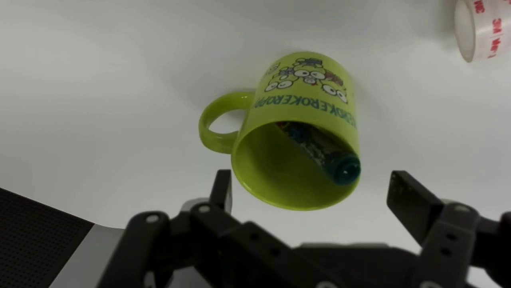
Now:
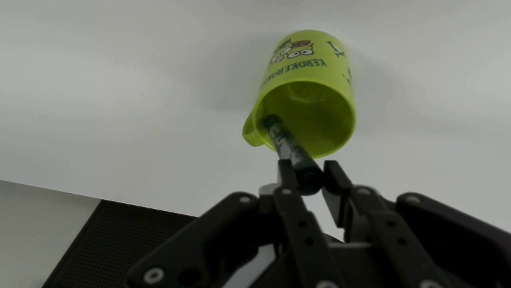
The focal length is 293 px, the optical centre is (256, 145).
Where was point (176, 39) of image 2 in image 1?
[59, 34]
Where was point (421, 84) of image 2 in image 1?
hidden
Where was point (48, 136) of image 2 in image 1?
out of view
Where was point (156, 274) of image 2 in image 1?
on the gripper
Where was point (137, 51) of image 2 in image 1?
[11, 32]
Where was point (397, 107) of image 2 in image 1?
hidden
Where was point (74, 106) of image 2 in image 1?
out of view
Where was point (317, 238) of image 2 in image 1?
on the gripper
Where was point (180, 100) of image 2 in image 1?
[62, 98]
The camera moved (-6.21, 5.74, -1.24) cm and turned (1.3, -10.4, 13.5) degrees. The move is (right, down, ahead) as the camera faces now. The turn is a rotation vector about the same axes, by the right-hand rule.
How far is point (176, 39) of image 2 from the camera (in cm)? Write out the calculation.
Match in image 1: (59, 34)
Lens distortion: small
Without the rotation = (59, 34) rotated by (-1.3, 10.4, -13.5) degrees = (112, 90)
Disparity in x = 112 - 176 = -64 px
Pixels from centre = 112 - 256 = -144 px
Depth = (focal length × move right - pixels from centre × move ahead) / disparity = (293 × (-6.21) - (-144) × (-1.24)) / (-64) = (-1819.53 - 178.56) / (-64) = -1998.09 / (-64) = 31.2 cm
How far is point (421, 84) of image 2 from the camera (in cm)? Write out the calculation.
Match in image 1: hidden, so can't triangulate
Depth ≈ 30.3 cm
